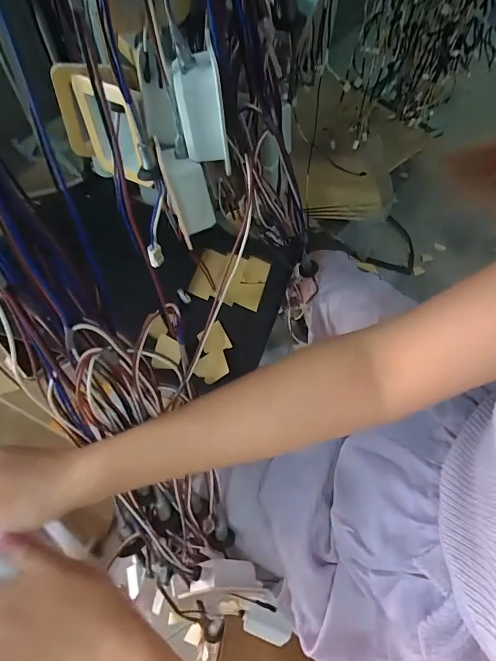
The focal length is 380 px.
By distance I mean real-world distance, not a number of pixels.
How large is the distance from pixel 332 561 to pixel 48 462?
0.281 m

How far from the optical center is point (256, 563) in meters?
0.417

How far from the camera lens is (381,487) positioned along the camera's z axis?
0.359m

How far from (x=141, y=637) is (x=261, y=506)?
16.3 cm

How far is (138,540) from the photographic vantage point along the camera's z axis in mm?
357

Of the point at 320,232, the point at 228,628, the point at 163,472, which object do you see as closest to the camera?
the point at 163,472

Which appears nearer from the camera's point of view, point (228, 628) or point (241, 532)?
point (241, 532)

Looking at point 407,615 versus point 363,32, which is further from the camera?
point 363,32

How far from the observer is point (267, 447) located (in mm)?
288

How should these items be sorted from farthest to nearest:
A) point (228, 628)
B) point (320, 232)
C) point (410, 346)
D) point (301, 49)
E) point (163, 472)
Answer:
point (320, 232), point (228, 628), point (301, 49), point (163, 472), point (410, 346)

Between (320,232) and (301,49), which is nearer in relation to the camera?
(301,49)

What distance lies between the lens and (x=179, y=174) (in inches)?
11.60

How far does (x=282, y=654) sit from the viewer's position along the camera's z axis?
489 millimetres

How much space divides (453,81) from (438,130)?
196mm

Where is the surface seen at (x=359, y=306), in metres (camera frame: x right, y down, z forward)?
(0.178, -0.038, 0.612)

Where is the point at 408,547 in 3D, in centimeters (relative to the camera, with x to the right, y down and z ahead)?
(13.9, 18.9, 33.4)

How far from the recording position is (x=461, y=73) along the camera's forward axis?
4.594ft

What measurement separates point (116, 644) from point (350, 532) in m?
0.210

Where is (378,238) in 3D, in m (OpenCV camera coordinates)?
(0.434, -0.308, 1.281)

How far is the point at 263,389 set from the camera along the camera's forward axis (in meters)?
0.295

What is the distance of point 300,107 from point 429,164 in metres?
0.685

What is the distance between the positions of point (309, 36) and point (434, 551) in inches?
19.61

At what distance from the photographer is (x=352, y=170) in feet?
4.206
